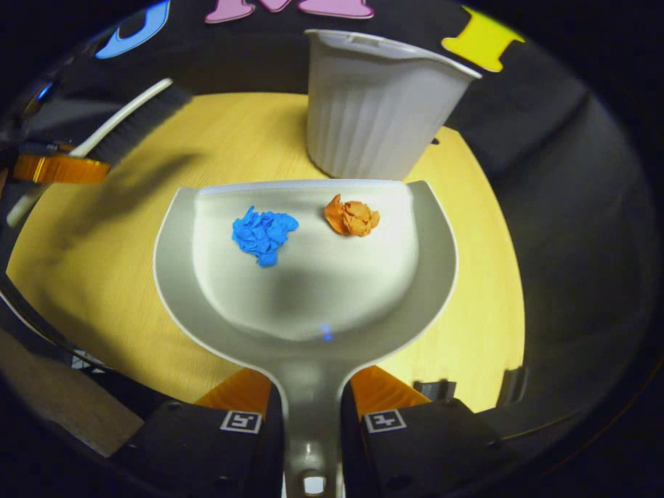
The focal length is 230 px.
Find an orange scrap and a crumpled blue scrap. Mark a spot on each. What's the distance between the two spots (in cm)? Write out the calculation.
Orange scrap: at (352, 216), depth ≈ 17.1 cm
Crumpled blue scrap: at (263, 233), depth ≈ 17.7 cm
Offset across the image ≈ 7.0 cm
Depth offset = 17.7 - 17.1 = 0.6 cm
Straight-line distance = √(offset across the image² + depth offset²) = √(7.0² + 0.6²) = 7.0 cm
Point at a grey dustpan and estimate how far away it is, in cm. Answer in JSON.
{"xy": [308, 306], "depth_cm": 16.0}
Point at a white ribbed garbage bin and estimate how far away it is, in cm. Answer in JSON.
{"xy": [377, 113], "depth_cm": 18.9}
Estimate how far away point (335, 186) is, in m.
0.181
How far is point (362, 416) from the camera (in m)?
0.066
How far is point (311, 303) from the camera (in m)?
0.161
